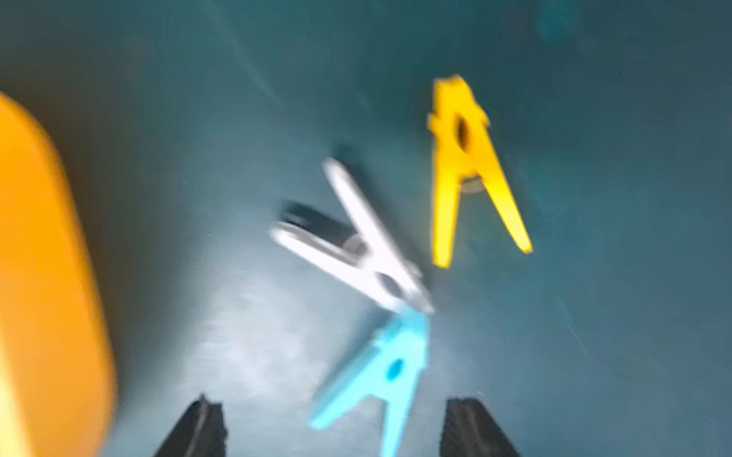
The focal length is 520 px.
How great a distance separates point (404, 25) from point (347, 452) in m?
0.144

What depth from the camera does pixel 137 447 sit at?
0.200 meters

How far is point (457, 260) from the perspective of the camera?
188 millimetres

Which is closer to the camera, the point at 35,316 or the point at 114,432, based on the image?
the point at 35,316

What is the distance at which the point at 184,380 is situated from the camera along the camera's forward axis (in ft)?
0.638

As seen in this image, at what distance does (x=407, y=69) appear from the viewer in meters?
0.172

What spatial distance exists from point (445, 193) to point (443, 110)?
26 millimetres

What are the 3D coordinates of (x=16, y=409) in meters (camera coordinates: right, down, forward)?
(-0.082, 0.039, 0.120)

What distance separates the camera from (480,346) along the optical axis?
195 mm

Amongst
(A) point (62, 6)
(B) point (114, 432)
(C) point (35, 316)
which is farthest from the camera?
(B) point (114, 432)

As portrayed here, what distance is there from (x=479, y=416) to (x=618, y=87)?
5.05 inches

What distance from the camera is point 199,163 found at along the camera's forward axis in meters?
0.176

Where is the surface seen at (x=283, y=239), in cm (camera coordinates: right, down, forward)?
(-2.9, 0.3, 17.8)

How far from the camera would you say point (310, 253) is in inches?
6.98

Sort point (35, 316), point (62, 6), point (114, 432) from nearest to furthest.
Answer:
point (35, 316)
point (62, 6)
point (114, 432)

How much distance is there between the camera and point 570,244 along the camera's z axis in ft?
0.616

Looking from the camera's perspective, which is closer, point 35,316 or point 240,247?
point 35,316

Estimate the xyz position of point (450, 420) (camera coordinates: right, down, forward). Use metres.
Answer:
(0.014, 0.030, 0.097)

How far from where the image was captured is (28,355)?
0.418 feet

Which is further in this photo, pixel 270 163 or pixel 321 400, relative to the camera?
pixel 321 400

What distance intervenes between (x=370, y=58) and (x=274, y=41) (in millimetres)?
34

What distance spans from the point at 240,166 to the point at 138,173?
0.120 feet

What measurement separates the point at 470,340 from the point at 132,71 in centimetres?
14.8
